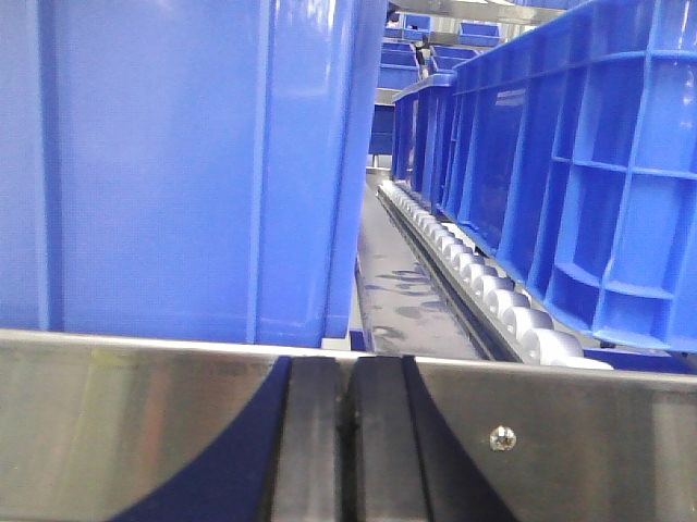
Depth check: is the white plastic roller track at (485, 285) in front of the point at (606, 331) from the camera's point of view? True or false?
false
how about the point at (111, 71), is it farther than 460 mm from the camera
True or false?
false
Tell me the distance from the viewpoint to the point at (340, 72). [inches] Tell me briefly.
Along the camera's viewing axis, the point at (340, 72) is 8.1 in out.
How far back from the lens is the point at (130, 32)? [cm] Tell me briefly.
The point at (130, 32) is at a depth of 19.1 cm.
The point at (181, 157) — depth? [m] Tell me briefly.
The z-distance from the camera to the point at (181, 157) is 0.204 m.
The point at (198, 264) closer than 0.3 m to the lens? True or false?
true
